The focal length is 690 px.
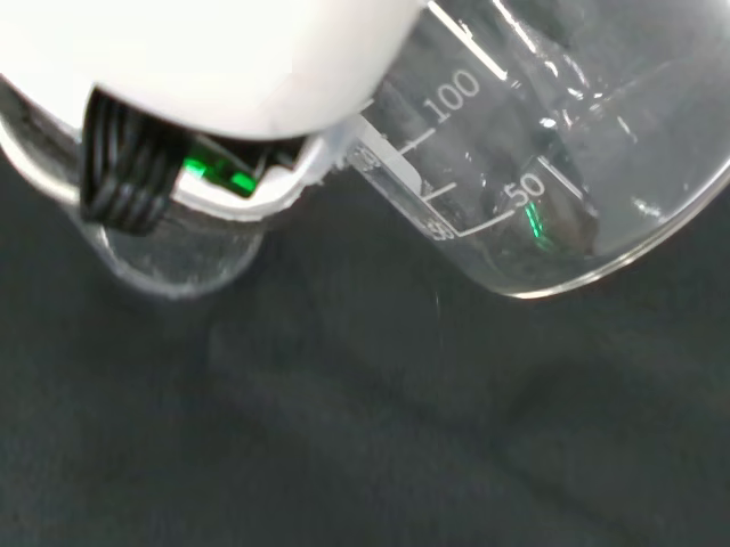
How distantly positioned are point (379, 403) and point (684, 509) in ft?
0.41

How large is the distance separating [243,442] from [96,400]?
5.4cm

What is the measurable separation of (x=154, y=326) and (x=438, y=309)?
4.27 inches

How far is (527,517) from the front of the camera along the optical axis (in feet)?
0.85

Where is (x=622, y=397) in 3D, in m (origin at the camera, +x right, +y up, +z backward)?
(0.100, -0.049, -0.277)

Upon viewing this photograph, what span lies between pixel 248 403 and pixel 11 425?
0.261 ft

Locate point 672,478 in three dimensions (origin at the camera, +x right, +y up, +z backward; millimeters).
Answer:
(117, -79, -271)

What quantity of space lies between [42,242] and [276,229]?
0.09m

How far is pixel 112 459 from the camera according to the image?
24.3cm

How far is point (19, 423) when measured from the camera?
0.24m

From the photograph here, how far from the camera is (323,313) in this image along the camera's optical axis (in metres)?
0.27

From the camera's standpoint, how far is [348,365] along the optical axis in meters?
0.27

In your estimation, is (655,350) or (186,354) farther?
(655,350)

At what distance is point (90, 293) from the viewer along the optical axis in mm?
257

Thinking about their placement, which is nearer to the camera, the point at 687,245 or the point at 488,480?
the point at 488,480

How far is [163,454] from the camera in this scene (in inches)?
9.69

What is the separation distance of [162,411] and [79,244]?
0.07 m

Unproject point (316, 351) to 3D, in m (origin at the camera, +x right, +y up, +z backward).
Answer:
(-0.020, -0.029, -0.264)

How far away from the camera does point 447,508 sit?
0.26 metres

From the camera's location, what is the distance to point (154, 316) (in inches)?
10.18

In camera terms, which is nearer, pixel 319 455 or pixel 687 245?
pixel 319 455

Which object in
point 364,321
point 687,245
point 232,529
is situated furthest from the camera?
point 687,245

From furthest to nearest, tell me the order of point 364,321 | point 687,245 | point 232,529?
point 687,245 → point 364,321 → point 232,529
